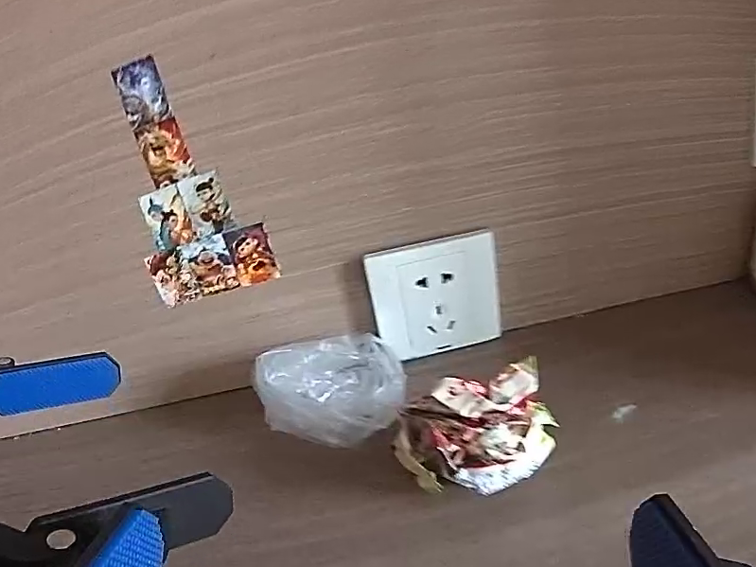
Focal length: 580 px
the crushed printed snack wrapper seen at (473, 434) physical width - 0.08 m
